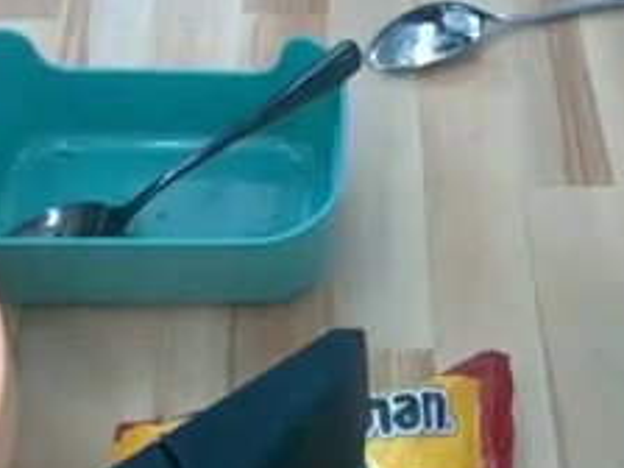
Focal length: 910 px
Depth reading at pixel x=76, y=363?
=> 0.366 meters
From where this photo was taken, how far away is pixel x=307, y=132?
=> 0.405 meters
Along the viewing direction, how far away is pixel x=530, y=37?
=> 0.452 meters
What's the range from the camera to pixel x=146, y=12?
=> 0.476 meters
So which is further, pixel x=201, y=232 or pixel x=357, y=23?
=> Pixel x=357, y=23
